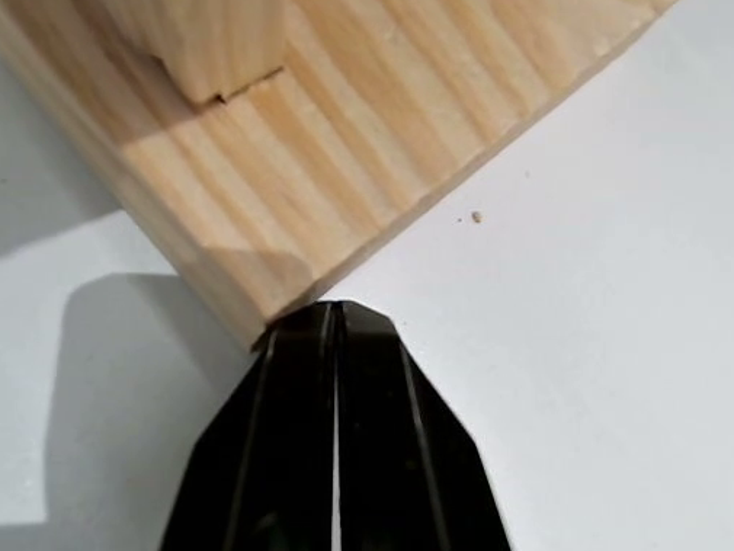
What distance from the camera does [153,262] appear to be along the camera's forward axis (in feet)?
0.329

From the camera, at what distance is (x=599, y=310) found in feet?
0.398

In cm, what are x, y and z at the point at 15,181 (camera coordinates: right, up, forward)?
(-8.1, 2.2, 9.7)

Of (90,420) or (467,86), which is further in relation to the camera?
(467,86)

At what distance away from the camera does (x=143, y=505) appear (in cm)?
8.4

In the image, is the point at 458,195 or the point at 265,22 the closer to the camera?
the point at 265,22

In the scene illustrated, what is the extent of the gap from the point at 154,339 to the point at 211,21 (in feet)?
0.211

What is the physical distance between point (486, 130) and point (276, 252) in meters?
0.059

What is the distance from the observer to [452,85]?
0.360 ft

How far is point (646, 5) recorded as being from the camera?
13.3cm

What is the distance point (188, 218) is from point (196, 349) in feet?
0.099

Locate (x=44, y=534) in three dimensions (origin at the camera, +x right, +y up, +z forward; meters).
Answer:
(-0.061, -0.049, 0.078)

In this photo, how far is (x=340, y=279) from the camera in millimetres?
104

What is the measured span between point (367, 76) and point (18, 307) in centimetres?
9.3

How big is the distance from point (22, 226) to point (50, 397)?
0.039 metres

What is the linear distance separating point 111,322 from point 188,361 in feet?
0.062

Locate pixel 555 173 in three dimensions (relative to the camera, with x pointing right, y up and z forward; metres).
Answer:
(0.053, 0.029, 0.130)

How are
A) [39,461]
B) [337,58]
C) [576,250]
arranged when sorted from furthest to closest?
1. [576,250]
2. [337,58]
3. [39,461]

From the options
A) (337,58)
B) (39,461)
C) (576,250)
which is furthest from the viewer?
(576,250)

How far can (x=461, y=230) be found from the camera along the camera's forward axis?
0.118 metres

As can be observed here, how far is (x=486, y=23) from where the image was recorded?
11.7 centimetres

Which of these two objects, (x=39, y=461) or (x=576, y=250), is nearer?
(x=39, y=461)

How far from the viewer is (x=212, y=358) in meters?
0.096
